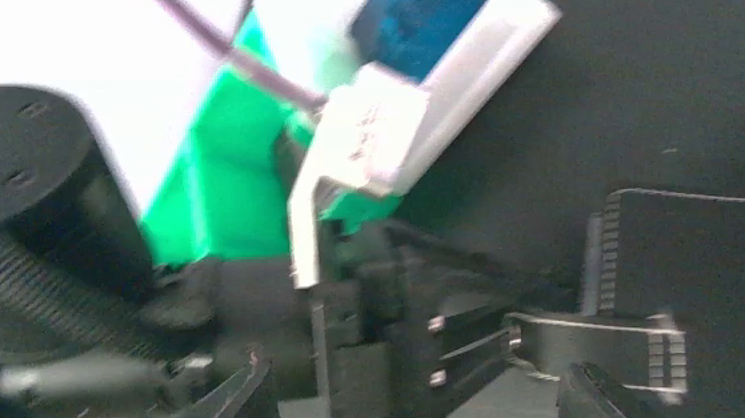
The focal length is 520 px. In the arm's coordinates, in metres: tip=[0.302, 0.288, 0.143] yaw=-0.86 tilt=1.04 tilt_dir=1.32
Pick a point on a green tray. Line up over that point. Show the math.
Green tray: pixel (223, 169)
Going straight down, the gripper lands at: (677, 389)
Error right in the picture: about -0.288 m
Error up in the picture: about 0.158 m
Picture right, in the arm's axes = (cos(yaw), sin(yaw)) = (cos(-0.86), sin(-0.86)) = (0.652, -0.758)
Picture up, in the arm's axes = (-sin(yaw), cos(yaw)) = (0.758, 0.652)
Move = error right * picture right + error up * picture up = -0.288 * (0.652, -0.758) + 0.158 * (0.758, 0.652) = (-0.068, 0.321) m
Goal = tip + move = (0.302, 0.288) + (-0.068, 0.321) = (0.234, 0.609) m
Distance to move = sqrt((-0.068)^2 + 0.321^2) = 0.328 m
Lined up to begin with (within 0.02 m)? 0.328 >= 0.02, so no
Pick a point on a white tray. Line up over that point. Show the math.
White tray: pixel (509, 31)
Going straight down, the gripper lands at: (677, 389)
Error right in the picture: about -0.039 m
Error up in the picture: about 0.156 m
Picture right, in the arm's axes = (cos(yaw), sin(yaw)) = (cos(-0.86), sin(-0.86)) = (0.652, -0.758)
Picture up, in the arm's axes = (-sin(yaw), cos(yaw)) = (0.758, 0.652)
Move = error right * picture right + error up * picture up = -0.039 * (0.652, -0.758) + 0.156 * (0.758, 0.652) = (0.093, 0.131) m
Goal = tip + move = (0.302, 0.288) + (0.093, 0.131) = (0.395, 0.419) m
Distance to move = sqrt(0.093^2 + 0.131^2) = 0.161 m
Lined up to begin with (within 0.02 m)? 0.161 >= 0.02, so no
